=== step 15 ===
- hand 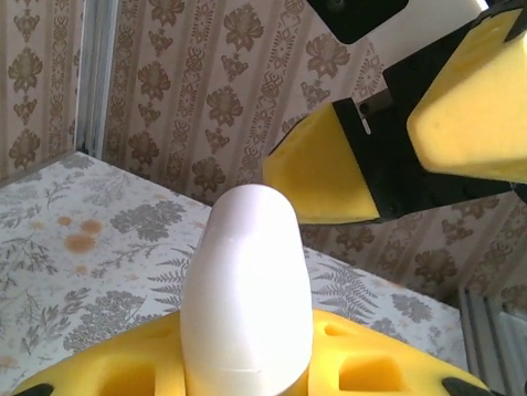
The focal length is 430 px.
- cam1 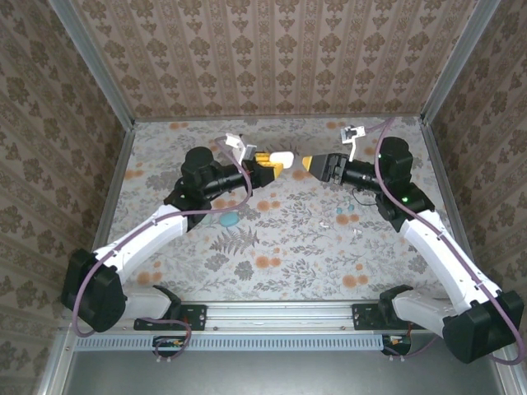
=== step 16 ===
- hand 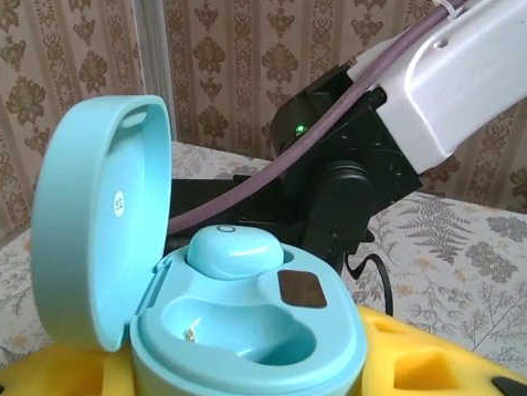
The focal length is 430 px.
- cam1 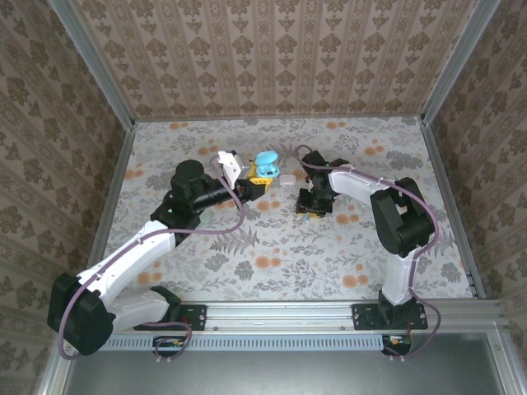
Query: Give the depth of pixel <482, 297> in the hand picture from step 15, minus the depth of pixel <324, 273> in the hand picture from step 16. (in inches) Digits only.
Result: 25.3
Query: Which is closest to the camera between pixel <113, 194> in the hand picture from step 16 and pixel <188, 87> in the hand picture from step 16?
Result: pixel <113, 194> in the hand picture from step 16
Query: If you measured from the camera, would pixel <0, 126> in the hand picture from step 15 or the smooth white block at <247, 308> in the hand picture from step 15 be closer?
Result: smooth white block at <247, 308> in the hand picture from step 15
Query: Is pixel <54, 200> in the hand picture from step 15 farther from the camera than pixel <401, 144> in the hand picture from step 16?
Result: Yes.
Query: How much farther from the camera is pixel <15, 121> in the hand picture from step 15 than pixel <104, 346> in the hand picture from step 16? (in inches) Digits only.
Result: 23.5
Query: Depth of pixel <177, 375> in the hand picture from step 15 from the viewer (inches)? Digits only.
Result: 2.5
